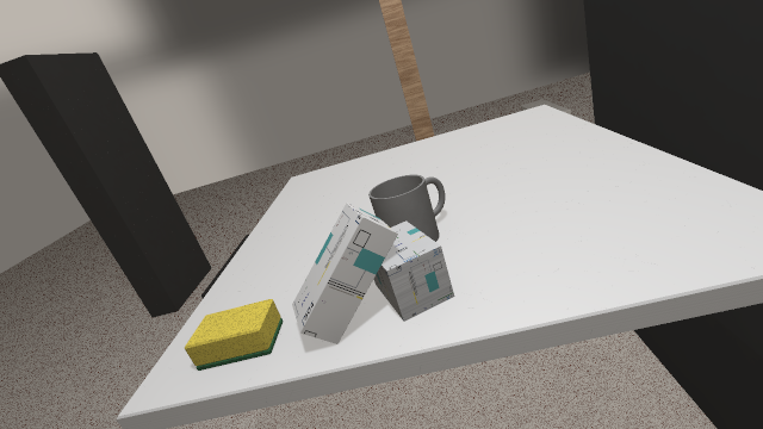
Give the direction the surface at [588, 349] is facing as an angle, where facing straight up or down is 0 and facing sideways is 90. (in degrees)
0°
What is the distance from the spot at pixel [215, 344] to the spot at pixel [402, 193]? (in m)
0.32m
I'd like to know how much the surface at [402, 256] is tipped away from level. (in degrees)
1°
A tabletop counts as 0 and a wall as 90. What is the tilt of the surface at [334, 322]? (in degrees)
90°
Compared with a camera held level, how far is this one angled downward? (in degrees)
22°
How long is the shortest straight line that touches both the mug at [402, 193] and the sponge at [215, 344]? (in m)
0.17m
